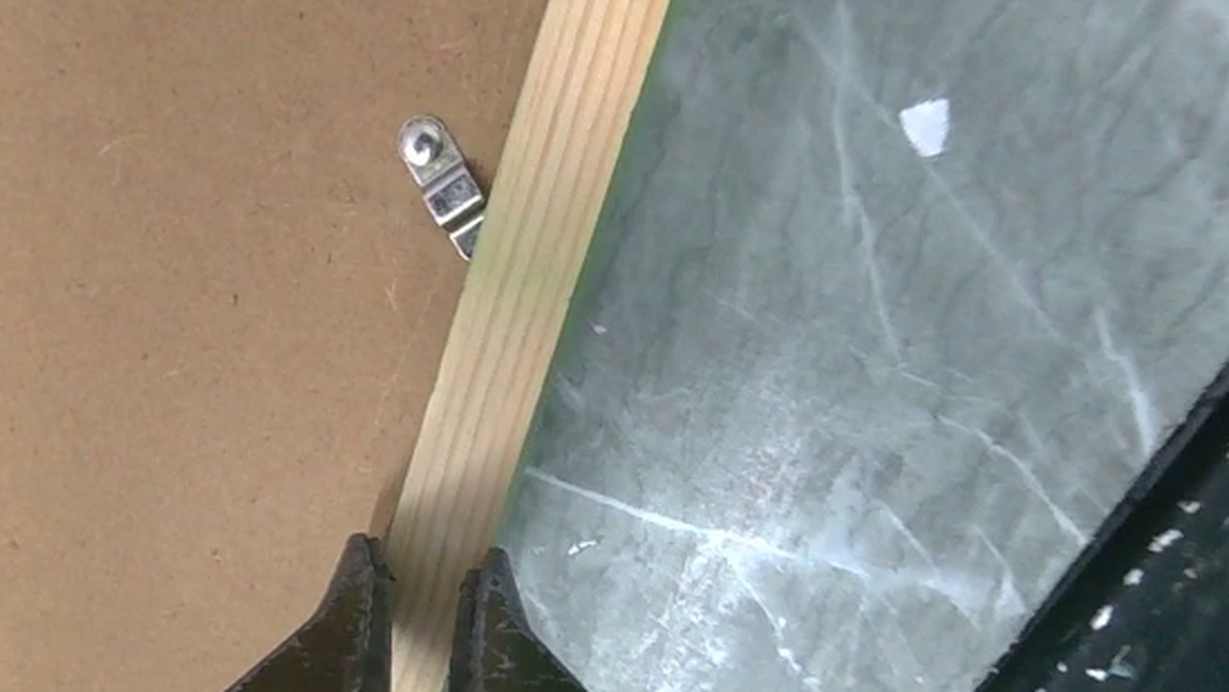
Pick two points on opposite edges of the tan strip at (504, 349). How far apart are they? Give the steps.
Real size ≈ 1.5 cm
Opposite edges: (450, 332), (550, 364)
Size in the image = √((550 - 450)² + (364 - 332)²) = 105 px
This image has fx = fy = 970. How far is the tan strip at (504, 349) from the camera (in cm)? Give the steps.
Depth = focal length · real size / size in the image = 970 · 1.5 / 105 = 13.9 cm
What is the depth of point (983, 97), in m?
0.172
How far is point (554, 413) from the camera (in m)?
0.196
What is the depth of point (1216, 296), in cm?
17.8
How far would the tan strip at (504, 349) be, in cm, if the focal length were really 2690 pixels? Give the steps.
Depth = focal length · real size / size in the image = 2690 · 1.5 / 105 = 38.4 cm
